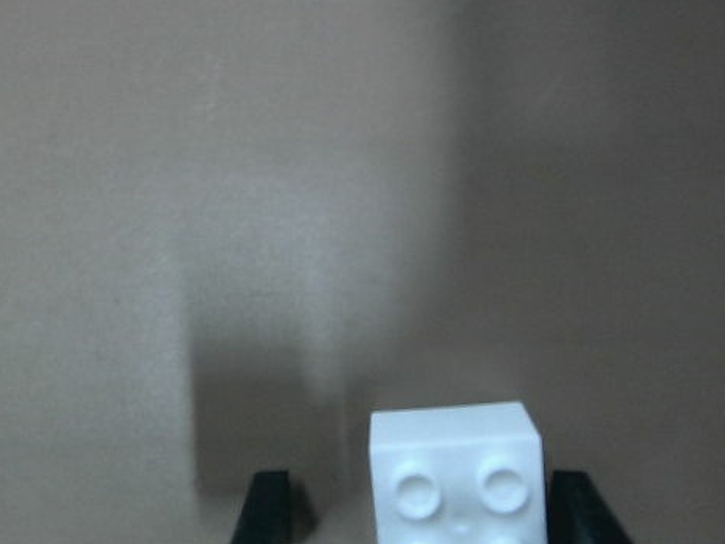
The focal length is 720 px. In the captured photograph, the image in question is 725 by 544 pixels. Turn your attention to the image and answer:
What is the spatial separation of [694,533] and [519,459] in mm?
54

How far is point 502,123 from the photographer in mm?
149

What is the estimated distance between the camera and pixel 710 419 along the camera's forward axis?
0.157m

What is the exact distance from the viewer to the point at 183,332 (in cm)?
15.8

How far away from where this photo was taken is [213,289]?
0.156 meters

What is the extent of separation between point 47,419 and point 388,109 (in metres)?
0.102

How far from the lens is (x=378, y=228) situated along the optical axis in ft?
0.502

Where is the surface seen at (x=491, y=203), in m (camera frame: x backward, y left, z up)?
(-0.151, -0.027, 0.014)

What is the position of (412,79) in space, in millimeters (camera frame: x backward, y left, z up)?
(-148, -10, 40)

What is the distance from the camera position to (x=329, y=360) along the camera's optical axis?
0.518 ft

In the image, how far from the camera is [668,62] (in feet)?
0.477

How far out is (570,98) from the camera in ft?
0.483

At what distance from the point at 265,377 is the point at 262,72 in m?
0.066

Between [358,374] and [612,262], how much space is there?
60 mm

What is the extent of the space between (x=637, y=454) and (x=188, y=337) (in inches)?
4.00

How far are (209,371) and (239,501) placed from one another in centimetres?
3.1

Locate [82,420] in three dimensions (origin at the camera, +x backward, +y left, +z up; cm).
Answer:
(-16.2, 6.2, -3.3)

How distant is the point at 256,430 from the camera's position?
16.1cm
